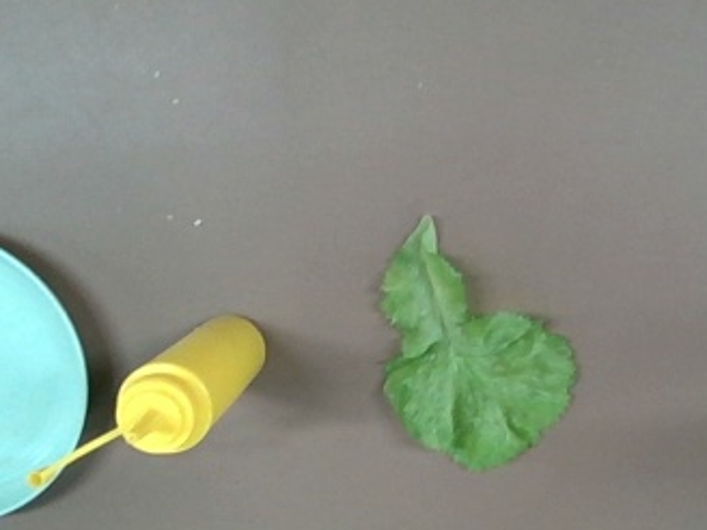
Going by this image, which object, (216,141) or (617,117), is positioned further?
(216,141)

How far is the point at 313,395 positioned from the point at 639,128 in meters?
0.275

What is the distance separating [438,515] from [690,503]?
0.174m

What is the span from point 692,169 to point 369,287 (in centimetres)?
22.2

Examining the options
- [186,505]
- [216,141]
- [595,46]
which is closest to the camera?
[595,46]

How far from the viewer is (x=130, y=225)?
0.567 meters

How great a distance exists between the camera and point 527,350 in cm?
53.5

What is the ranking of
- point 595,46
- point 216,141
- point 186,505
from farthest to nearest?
1. point 186,505
2. point 216,141
3. point 595,46

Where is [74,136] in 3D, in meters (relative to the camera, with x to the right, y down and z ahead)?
(-0.174, -0.081, 0.564)

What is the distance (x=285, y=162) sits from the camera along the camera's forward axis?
54.8 cm

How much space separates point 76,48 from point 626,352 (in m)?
0.400

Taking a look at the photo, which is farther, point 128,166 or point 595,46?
point 128,166

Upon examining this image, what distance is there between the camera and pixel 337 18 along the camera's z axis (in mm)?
532

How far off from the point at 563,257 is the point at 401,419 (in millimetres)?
151

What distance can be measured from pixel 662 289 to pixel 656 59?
0.147 meters

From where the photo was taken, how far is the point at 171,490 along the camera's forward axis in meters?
0.588

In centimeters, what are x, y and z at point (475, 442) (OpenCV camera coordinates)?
(8.1, 11.9, 54.6)

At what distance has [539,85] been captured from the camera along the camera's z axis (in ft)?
1.706

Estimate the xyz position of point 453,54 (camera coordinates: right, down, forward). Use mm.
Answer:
(64, -131, 525)

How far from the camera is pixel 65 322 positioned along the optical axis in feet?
1.837

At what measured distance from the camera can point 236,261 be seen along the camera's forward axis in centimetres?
56.0

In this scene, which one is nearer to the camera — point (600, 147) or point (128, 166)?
point (600, 147)

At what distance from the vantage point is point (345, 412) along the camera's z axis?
0.564 m
